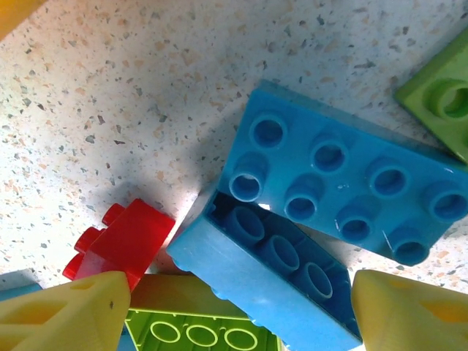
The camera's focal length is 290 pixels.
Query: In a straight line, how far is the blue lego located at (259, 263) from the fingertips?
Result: 1.7 centimetres
